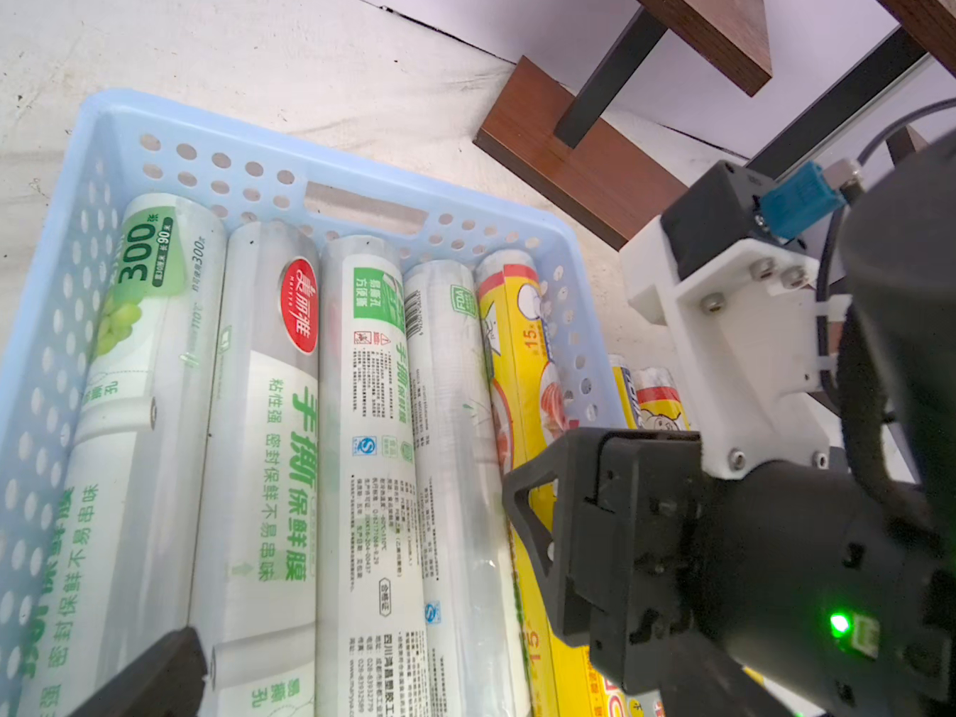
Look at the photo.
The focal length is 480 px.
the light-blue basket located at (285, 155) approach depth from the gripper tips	19.3cm
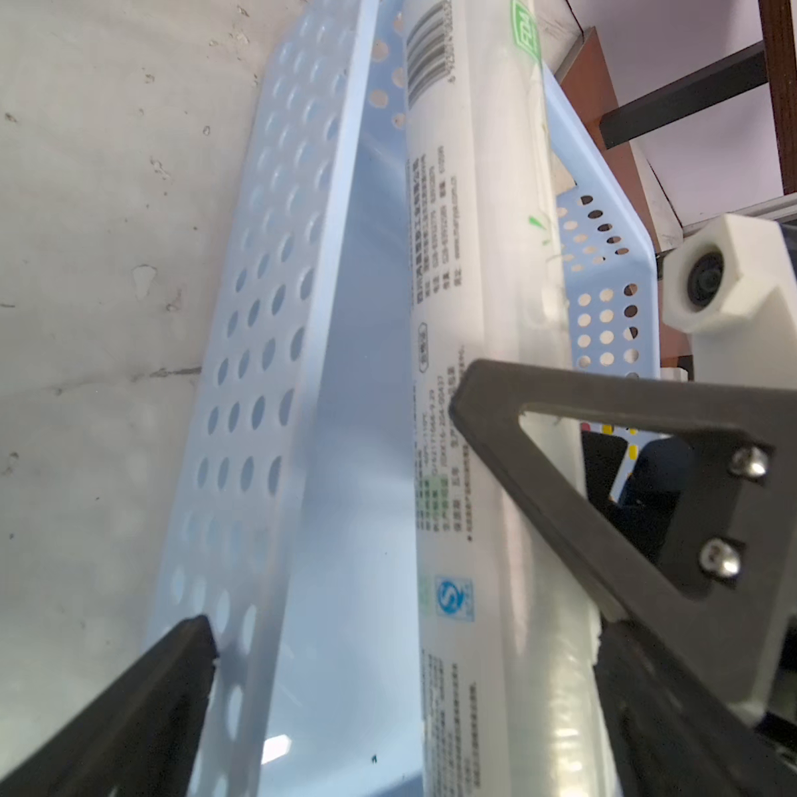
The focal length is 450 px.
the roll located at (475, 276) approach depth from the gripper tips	5.8cm
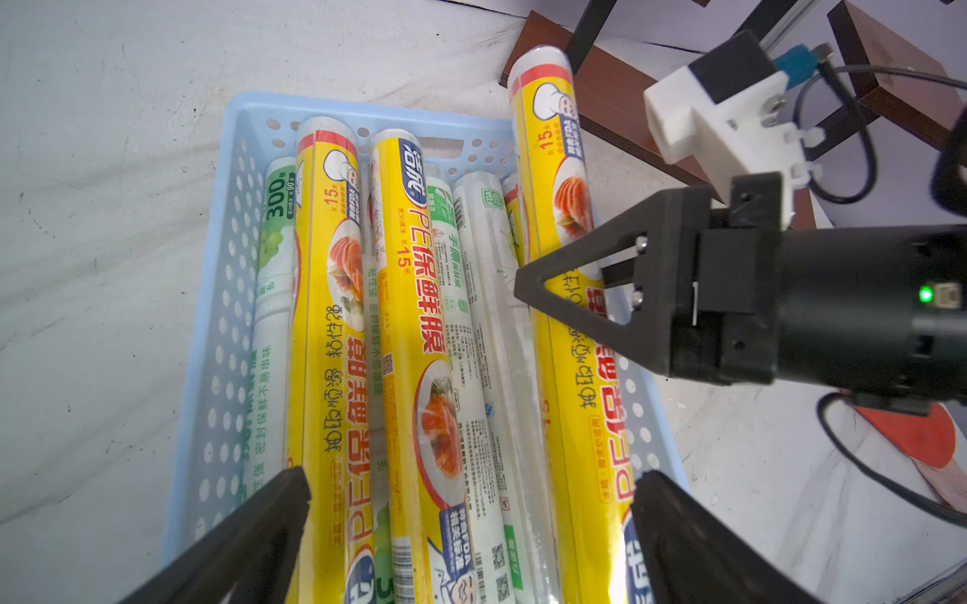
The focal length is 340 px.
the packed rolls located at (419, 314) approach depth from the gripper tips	10.9cm
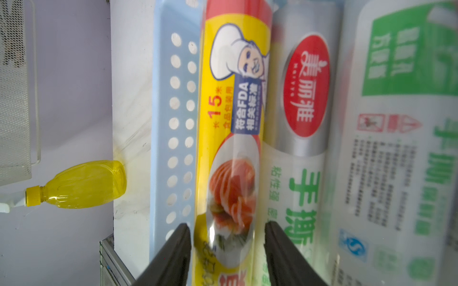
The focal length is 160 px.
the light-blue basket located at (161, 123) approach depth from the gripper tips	5.2cm
